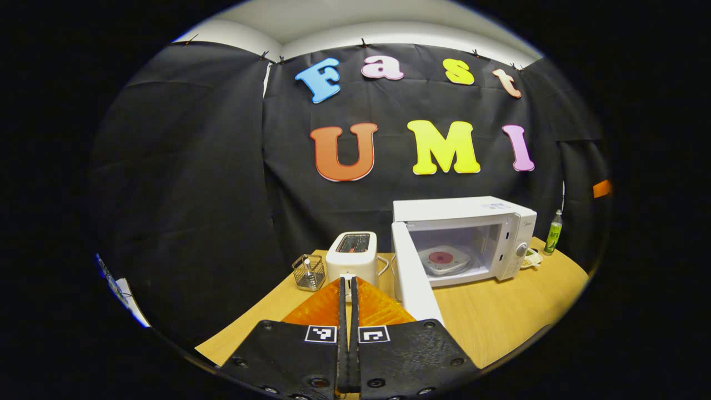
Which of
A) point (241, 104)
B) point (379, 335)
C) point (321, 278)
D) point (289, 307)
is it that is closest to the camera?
point (379, 335)

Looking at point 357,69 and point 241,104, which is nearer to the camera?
point 241,104

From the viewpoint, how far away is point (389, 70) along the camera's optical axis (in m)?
0.691

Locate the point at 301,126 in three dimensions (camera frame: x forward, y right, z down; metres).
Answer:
(0.767, -0.253, -0.416)

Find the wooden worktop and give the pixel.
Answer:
(500, 316)

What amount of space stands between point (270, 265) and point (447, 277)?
2.501 ft

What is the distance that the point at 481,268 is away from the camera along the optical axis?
39.2 cm

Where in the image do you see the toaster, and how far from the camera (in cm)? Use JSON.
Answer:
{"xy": [352, 254], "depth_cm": 39.9}

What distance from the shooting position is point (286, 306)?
374 millimetres

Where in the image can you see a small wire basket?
(309,272)

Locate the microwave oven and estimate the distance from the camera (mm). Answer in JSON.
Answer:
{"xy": [464, 239], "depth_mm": 526}

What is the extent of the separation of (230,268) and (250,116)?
0.781 metres

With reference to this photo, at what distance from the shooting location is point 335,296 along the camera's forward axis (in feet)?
0.355

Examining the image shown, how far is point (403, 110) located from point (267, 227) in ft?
2.959

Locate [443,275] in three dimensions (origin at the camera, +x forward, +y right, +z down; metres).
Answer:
(0.423, 0.257, 0.237)

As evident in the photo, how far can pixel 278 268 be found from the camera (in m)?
0.790

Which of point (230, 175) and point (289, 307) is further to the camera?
point (230, 175)

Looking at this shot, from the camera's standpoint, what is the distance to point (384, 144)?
748 mm

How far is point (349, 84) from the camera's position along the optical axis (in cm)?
73.2

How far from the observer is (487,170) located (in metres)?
0.673

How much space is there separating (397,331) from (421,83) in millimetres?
1051
